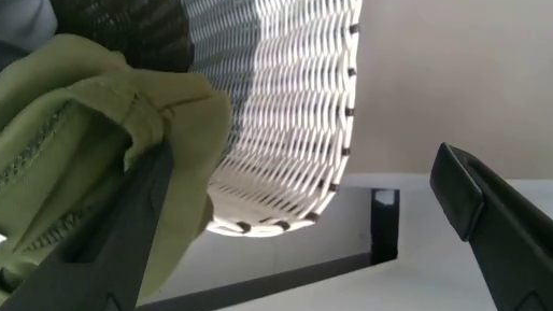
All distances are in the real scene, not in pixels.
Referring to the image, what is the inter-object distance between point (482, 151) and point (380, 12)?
376 mm

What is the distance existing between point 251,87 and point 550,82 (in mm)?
529

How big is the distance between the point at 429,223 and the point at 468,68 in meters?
0.420

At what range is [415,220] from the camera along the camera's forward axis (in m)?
0.935

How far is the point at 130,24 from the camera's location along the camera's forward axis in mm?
518

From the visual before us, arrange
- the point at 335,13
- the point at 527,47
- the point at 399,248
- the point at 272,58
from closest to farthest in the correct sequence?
the point at 335,13, the point at 272,58, the point at 527,47, the point at 399,248

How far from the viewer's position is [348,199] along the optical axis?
97.8 centimetres

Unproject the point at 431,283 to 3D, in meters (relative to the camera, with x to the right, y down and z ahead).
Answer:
(0.371, 0.307, 0.820)

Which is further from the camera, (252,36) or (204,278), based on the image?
(204,278)

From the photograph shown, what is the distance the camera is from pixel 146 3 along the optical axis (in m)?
0.498

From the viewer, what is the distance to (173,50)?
0.508 metres

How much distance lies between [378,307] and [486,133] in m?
0.399

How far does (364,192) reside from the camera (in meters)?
1.020

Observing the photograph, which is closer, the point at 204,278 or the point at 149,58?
the point at 149,58

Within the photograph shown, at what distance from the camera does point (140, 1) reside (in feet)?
1.641

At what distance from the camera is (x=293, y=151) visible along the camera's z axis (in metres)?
0.326

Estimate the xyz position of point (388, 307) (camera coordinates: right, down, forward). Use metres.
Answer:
(0.229, 0.309, 0.699)

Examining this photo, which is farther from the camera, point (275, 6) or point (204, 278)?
point (204, 278)

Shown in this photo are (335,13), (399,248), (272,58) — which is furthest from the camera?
(399,248)

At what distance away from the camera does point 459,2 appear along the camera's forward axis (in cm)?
68.1

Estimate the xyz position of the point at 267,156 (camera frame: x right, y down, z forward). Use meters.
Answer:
(-0.009, 0.001, 0.348)

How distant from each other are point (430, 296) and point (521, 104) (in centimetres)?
44.1

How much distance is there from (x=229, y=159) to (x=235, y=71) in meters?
0.112
